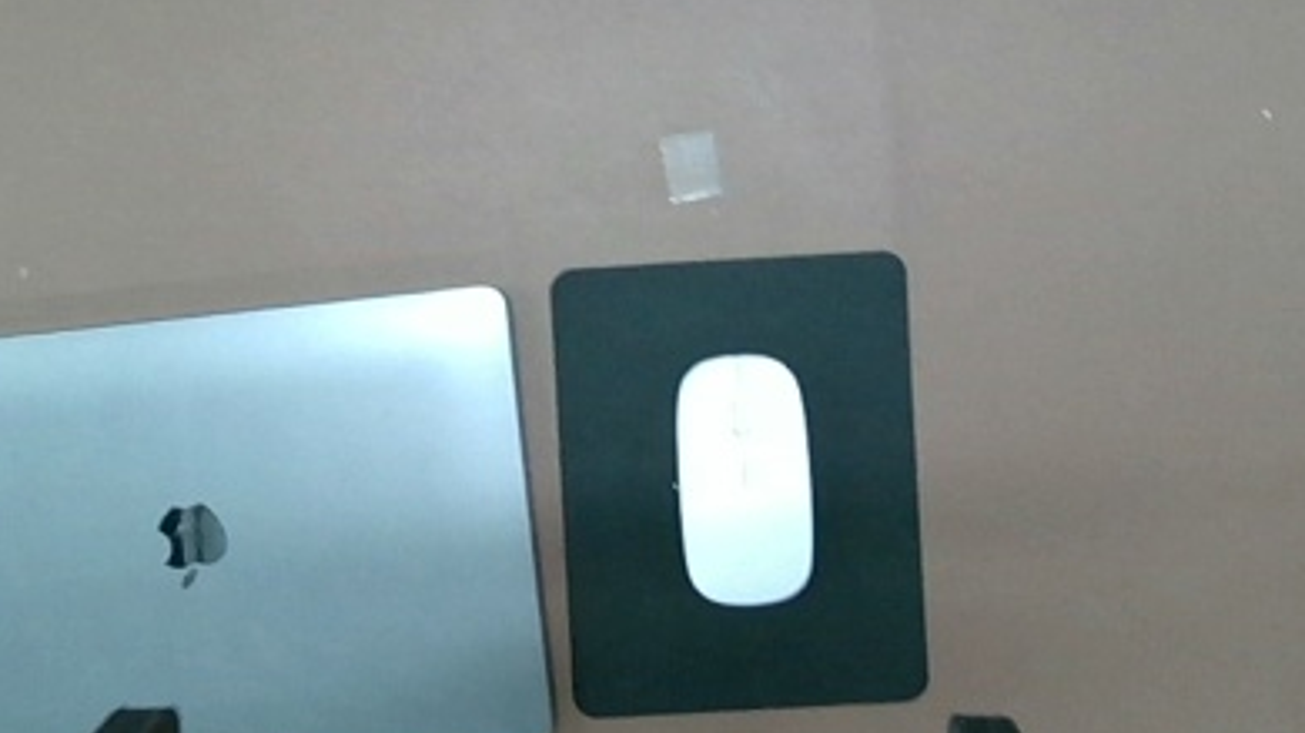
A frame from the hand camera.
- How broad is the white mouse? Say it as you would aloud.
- six centimetres
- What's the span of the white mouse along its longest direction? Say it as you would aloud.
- eleven centimetres
